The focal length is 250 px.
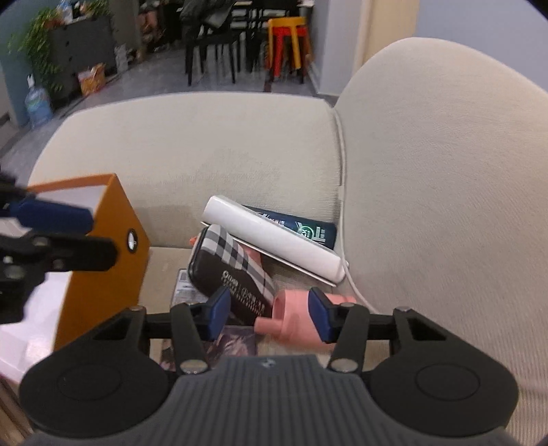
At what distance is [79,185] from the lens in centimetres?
22.8

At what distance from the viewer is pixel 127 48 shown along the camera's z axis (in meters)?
3.030

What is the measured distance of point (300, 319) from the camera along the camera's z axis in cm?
21.6

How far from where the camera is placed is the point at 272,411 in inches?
1.84

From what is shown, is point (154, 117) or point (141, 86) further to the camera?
point (141, 86)

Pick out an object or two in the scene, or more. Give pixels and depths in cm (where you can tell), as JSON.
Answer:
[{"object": "orange box", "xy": [106, 293], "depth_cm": 20.4}, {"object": "picture card box", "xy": [236, 343], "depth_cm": 22.8}, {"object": "white cable", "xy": [343, 192]}, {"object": "black checked case", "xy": [233, 264], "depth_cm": 22.8}, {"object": "pink bottle", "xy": [295, 316], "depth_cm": 21.7}, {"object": "dark green box", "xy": [305, 230]}]

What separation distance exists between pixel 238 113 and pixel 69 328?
384 millimetres

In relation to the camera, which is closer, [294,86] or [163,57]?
[294,86]

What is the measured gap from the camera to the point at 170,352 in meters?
0.232

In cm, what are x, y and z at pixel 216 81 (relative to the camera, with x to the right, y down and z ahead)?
(-53.8, -143.9, 211.5)

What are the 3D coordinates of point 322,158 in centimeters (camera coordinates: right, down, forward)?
(7.4, -11.1, 36.8)

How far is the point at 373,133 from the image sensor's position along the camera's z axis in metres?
0.291

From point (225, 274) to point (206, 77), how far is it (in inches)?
105.17

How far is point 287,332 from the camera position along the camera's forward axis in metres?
0.213

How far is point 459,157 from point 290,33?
2316 millimetres

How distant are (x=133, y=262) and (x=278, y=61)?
2308 mm

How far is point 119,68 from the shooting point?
281.8 cm

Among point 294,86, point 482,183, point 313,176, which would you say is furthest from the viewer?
point 294,86
